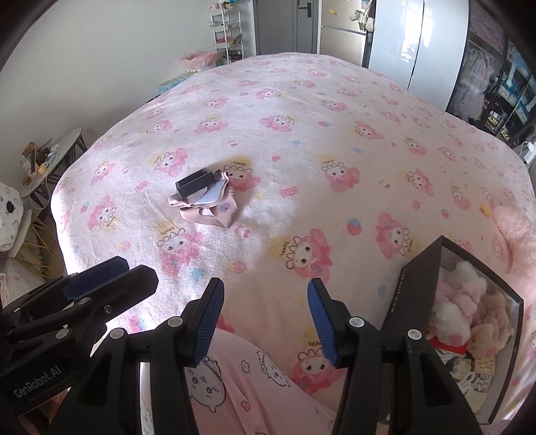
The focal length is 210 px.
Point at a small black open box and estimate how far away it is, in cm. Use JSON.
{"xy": [196, 182], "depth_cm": 33.0}
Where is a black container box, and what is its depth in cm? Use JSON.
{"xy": [418, 277], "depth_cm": 21.7}
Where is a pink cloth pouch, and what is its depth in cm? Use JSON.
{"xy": [214, 208], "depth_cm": 32.7}
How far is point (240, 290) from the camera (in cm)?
27.7
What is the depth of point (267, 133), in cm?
45.3
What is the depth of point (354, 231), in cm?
31.9
